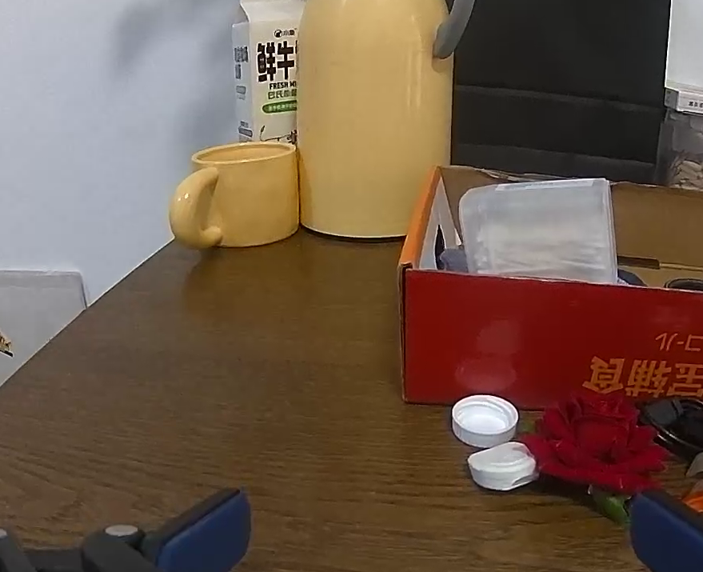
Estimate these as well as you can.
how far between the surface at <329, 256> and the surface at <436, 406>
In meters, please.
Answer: 0.230 meters.
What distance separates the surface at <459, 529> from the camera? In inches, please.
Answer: 8.3 inches.
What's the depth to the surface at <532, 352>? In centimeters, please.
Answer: 26.3 centimeters.
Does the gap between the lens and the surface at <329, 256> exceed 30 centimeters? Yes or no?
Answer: Yes.
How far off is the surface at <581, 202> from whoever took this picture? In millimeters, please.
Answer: 309 millimeters.
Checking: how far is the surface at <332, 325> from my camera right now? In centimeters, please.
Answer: 37.5 centimeters.
